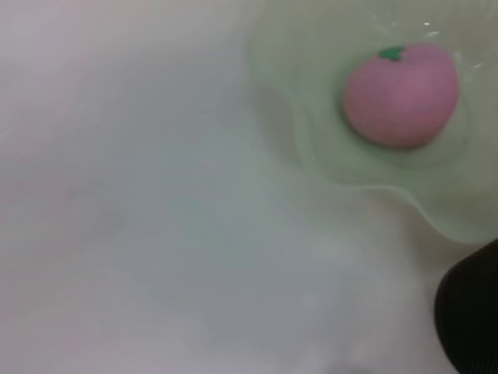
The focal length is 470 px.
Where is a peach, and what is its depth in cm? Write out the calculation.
Position in the image: (401, 93)
Edge pixels: (390, 60), (418, 146)
Size in the image = sqrt((418 - 390)**2 + (146 - 60)**2) = 90 px
Real size ~ 5.2 cm
Distance from the camera = focal length * real size / size in the image = 470 * 5.2 / 90 = 27.2 cm
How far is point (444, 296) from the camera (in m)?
0.24
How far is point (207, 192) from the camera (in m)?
0.27
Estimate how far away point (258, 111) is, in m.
0.30
